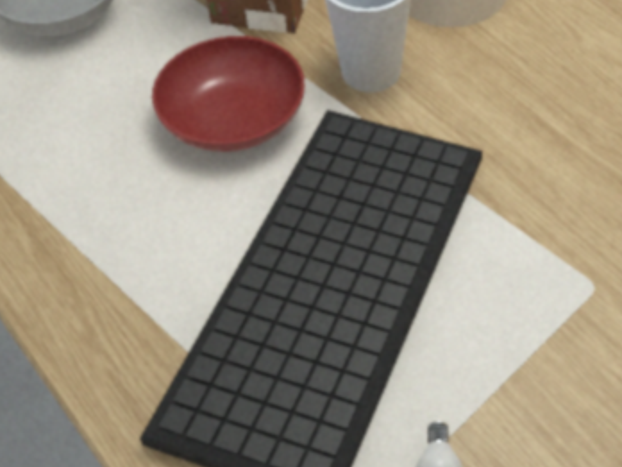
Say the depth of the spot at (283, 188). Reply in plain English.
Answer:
It's about 81.0 centimetres away.
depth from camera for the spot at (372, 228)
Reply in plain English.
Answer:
Approximately 77.9 centimetres.
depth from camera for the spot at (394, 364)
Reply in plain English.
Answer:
That's 72.1 centimetres.
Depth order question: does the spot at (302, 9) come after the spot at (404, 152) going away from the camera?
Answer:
yes
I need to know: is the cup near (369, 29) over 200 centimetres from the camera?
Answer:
no
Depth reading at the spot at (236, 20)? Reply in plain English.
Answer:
Maybe 93.7 centimetres.
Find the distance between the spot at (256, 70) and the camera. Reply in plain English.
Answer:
Depth: 89.4 centimetres.
